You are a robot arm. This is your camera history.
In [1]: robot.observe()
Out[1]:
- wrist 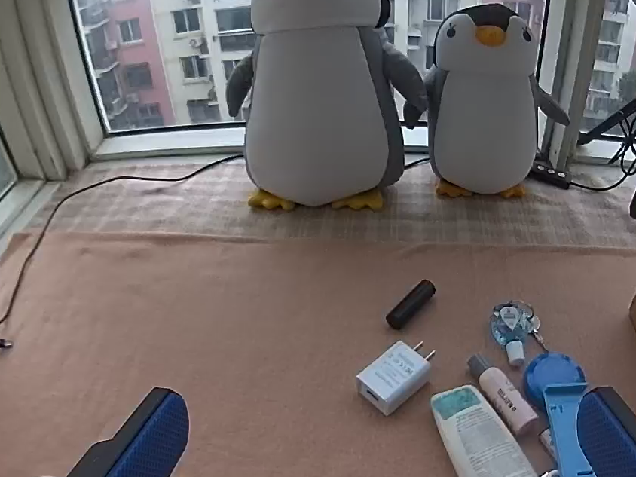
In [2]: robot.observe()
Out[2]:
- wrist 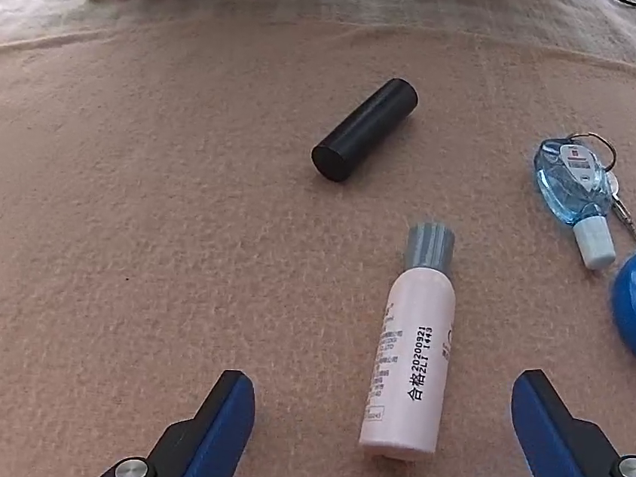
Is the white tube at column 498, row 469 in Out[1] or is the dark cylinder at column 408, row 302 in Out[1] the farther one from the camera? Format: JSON {"estimate": "dark cylinder"}
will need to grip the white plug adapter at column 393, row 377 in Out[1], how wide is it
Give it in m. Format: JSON {"estimate_m": 0.051}
